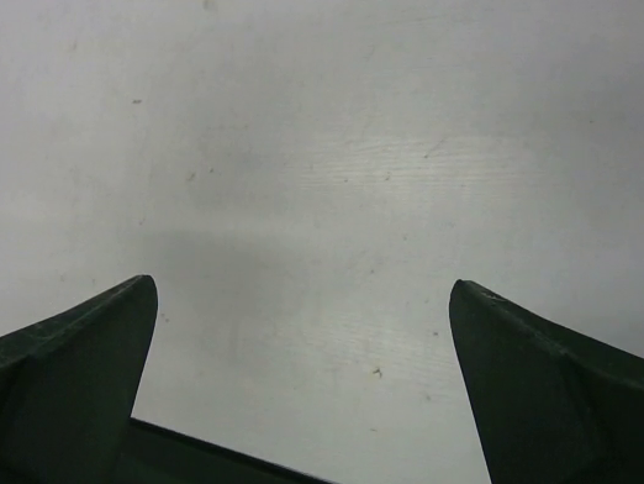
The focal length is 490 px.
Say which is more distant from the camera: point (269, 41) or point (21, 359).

It's point (269, 41).

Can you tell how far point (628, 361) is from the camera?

Point (628, 361) sits about 8.8 cm away.

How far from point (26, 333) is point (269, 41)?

roughly 40.9 cm

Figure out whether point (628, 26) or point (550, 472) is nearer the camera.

point (550, 472)

